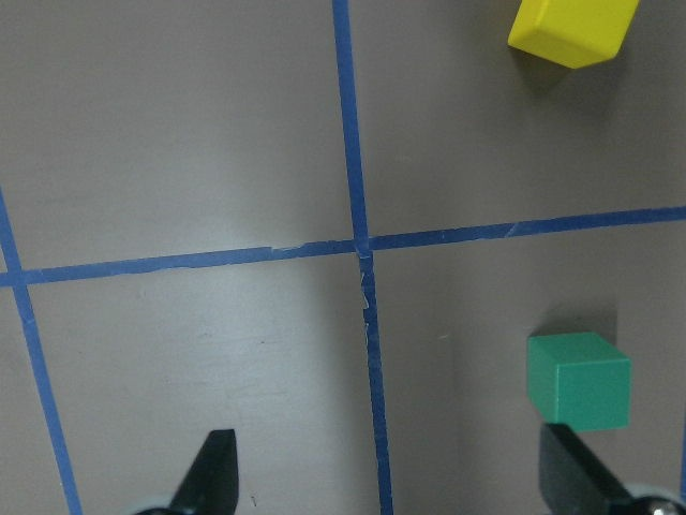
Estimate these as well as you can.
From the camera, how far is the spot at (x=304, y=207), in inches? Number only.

13.2

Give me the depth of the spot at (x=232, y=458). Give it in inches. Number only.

5.5

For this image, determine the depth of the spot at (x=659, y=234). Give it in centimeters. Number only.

34.7

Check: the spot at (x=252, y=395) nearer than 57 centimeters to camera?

Yes.

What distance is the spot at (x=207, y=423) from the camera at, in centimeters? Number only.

36.9

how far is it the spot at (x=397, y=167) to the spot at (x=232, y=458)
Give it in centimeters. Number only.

23.3

